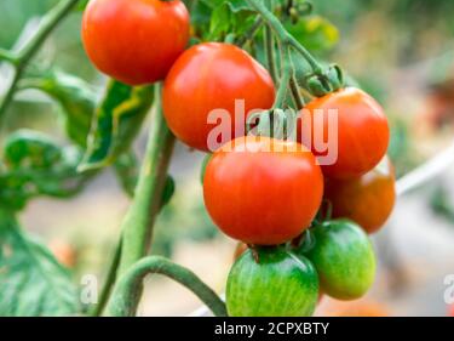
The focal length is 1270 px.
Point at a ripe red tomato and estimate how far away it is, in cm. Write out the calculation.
Pixel: (263, 189)
Edges: (203, 186), (322, 192)
Apparent size = sqrt((322 - 203)^2 + (192 - 186)^2) = 119 px
Real size ≈ 5.2 cm
Distance from the camera = focal length * real size / apparent size = 1270 * 5.2 / 119 = 55.5 cm
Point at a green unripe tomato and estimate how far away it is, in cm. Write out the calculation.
Pixel: (271, 284)
Edges: (227, 286), (317, 283)
Apparent size = sqrt((317 - 227)^2 + (286 - 283)^2) = 90 px
Real size ≈ 4.1 cm
Distance from the camera = focal length * real size / apparent size = 1270 * 4.1 / 90 = 57.9 cm
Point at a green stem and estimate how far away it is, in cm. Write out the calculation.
Pixel: (148, 191)
Edges: (121, 273), (160, 86)
Apparent size = sqrt((160 - 121)^2 + (273 - 86)^2) = 191 px
Real size ≈ 9.9 cm
Distance from the camera = focal length * real size / apparent size = 1270 * 9.9 / 191 = 65.8 cm
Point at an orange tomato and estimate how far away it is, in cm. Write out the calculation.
Pixel: (350, 132)
Edges: (322, 97), (373, 166)
Apparent size = sqrt((373 - 322)^2 + (166 - 97)^2) = 86 px
Real size ≈ 4.0 cm
Distance from the camera = focal length * real size / apparent size = 1270 * 4.0 / 86 = 59.1 cm
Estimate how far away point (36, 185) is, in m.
0.891
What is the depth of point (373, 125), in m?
0.591
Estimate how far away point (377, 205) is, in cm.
64.9
